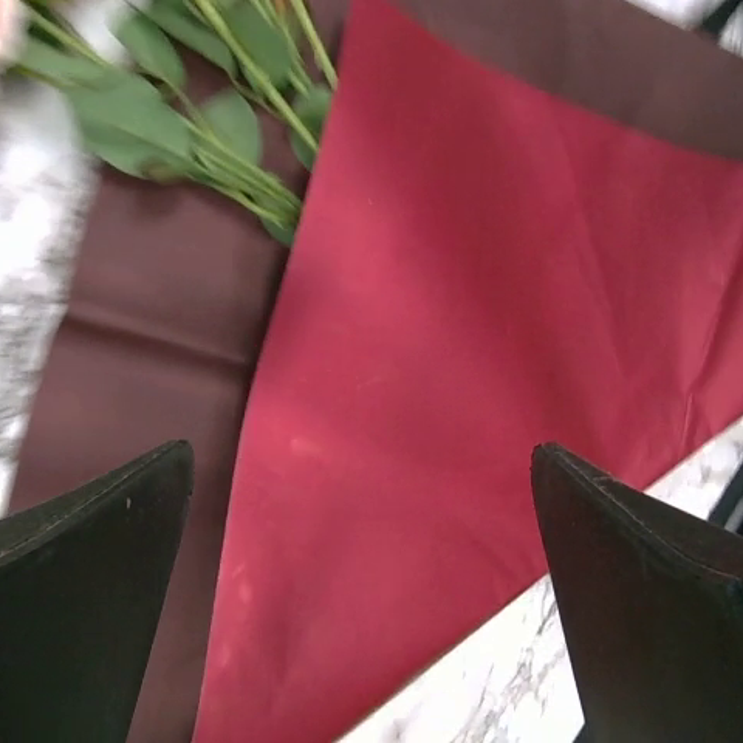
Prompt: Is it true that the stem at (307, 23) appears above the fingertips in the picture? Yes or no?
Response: yes

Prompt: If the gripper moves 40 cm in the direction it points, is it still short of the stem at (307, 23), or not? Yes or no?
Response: no

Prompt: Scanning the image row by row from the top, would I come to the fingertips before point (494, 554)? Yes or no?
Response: yes

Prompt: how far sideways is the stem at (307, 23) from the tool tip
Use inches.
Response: 1.1 in to the left

